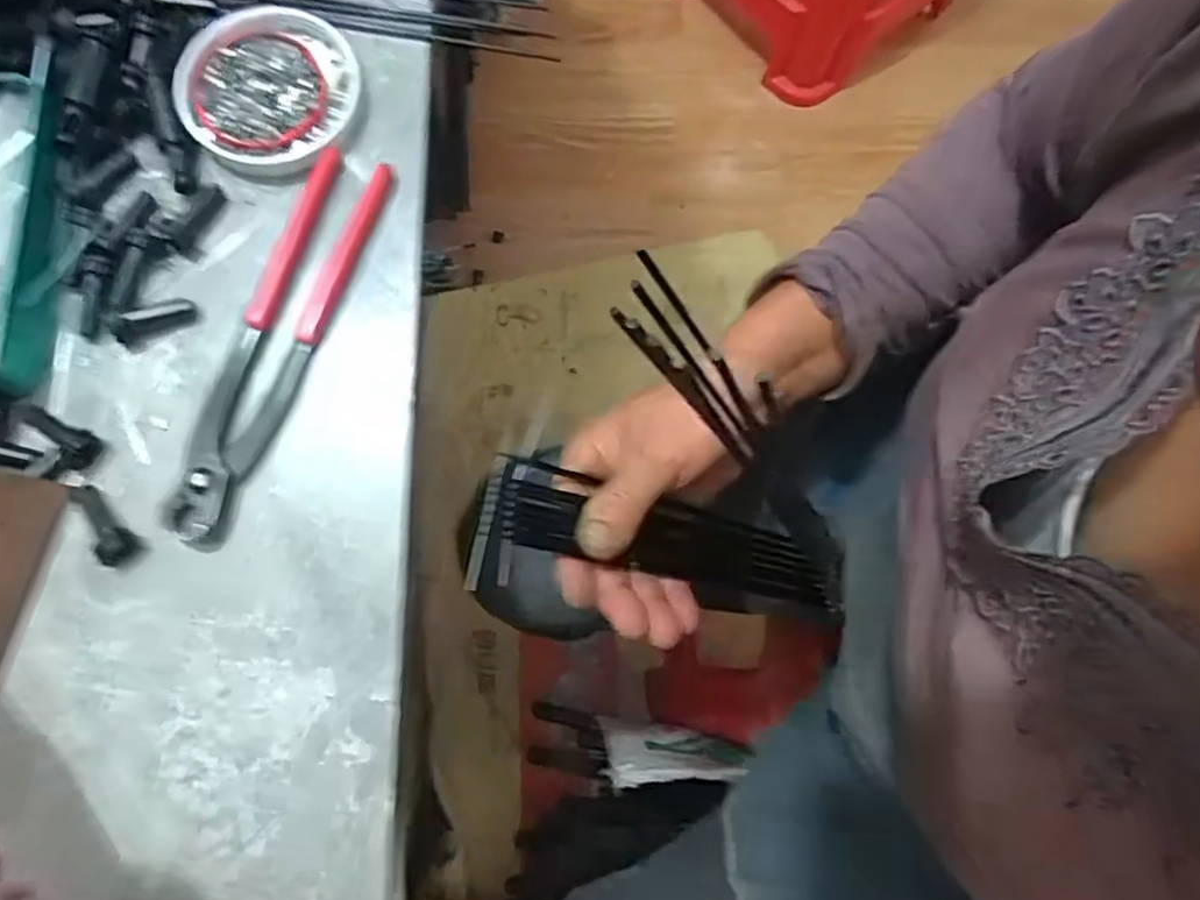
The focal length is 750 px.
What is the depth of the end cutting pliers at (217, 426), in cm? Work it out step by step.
Edge pixels: (381, 163), (189, 546)
True span across the line of sight ≈ 20.3 cm
Span in pixels = sqrt((381 - 189)^2 + (546 - 163)^2) = 428 px
Distance from the camera = focal length * true span / span in pixels = 750 * 20.3 / 428 = 35.6 cm
